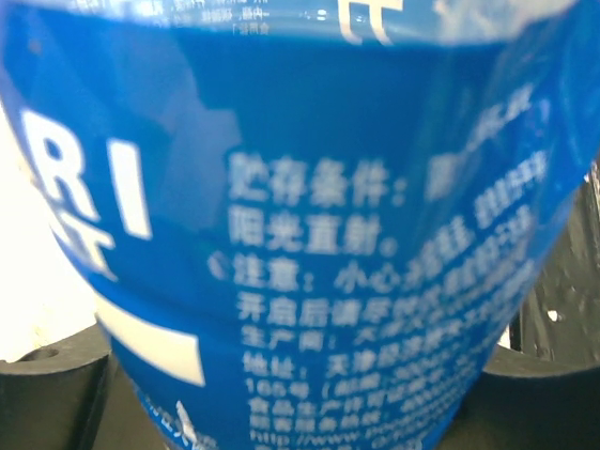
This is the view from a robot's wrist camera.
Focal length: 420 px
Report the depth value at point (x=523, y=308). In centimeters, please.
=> 28.8
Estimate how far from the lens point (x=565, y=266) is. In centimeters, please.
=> 29.6
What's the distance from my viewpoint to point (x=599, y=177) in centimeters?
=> 32.0
